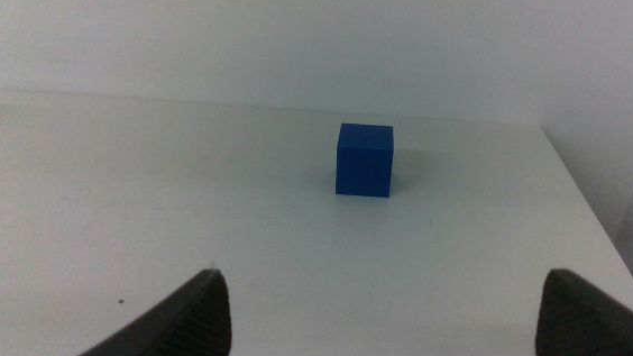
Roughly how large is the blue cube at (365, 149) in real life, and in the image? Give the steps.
Actual span ≈ 6.7 cm
Endpoints: (362, 194), (367, 125)
Span in the image = sqrt((367 - 362)^2 + (194 - 125)^2) = 69 px
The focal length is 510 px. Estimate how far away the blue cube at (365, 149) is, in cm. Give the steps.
Distance from the camera = focal length * actual span / span in the image = 510 * 6.7 / 69 = 49.5 cm
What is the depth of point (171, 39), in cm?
61.0
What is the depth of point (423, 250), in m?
0.410
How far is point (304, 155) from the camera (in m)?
0.542
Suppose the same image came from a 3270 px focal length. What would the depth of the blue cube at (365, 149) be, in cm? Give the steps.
Distance from the camera = focal length * actual span / span in the image = 3270 * 6.7 / 69 = 317.5 cm
